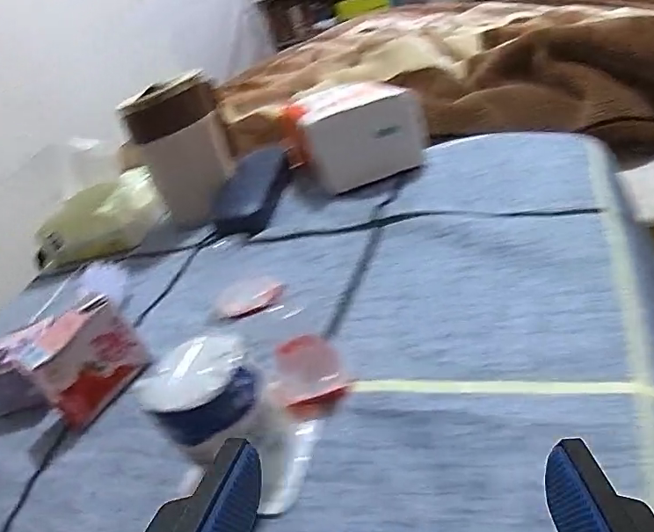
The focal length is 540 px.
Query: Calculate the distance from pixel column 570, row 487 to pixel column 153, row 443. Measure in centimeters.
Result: 23.1 cm
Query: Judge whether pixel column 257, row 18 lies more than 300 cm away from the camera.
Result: no
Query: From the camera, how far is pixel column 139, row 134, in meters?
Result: 0.459 m
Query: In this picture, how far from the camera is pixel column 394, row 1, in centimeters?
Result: 219.0 cm
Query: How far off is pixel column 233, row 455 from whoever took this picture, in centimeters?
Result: 10.3 cm
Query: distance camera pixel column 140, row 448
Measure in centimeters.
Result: 26.8 cm
